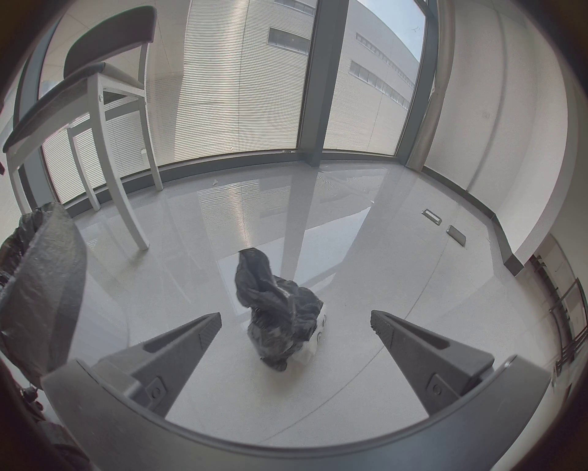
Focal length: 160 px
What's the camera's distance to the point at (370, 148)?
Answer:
The point at (370, 148) sits 134.6 centimeters from the camera.
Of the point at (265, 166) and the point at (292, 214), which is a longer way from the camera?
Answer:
Measured from the camera, the farther of the point at (265, 166) and the point at (292, 214) is the point at (265, 166).
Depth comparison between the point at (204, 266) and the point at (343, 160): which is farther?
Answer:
Between the point at (343, 160) and the point at (204, 266), the one that lies farther from the camera is the point at (343, 160).
